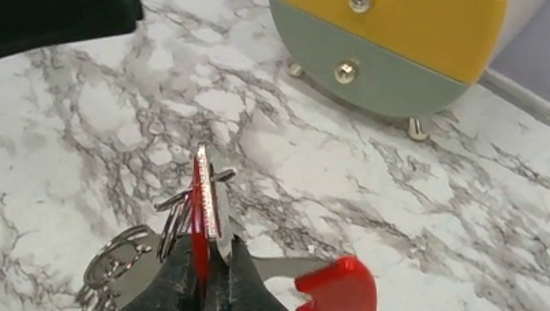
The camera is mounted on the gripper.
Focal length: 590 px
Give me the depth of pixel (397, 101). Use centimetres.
56.6

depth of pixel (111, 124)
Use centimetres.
59.0

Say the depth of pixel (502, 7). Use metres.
0.466

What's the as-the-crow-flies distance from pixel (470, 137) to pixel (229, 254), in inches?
20.8

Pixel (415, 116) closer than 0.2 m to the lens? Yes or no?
No.

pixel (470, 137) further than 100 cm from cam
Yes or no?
No.

